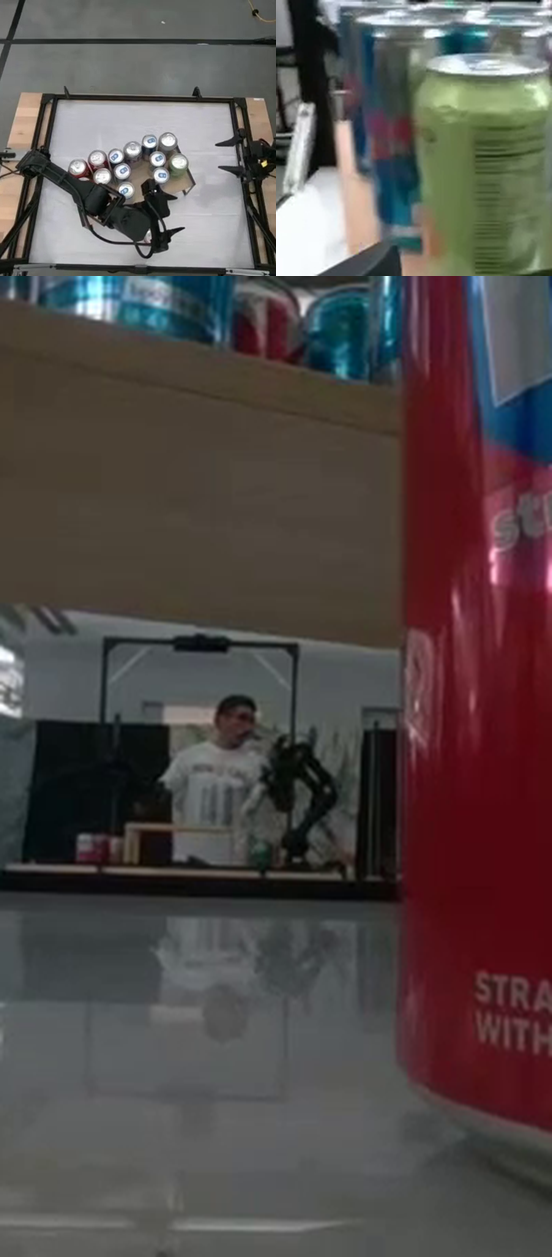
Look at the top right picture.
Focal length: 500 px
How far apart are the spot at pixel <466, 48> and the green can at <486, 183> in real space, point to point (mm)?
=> about 92 millimeters
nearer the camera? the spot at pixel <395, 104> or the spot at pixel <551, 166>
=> the spot at pixel <551, 166>
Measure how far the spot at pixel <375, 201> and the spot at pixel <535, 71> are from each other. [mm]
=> about 148 millimeters
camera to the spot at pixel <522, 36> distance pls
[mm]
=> about 265 millimeters
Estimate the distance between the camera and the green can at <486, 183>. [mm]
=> about 210 millimeters
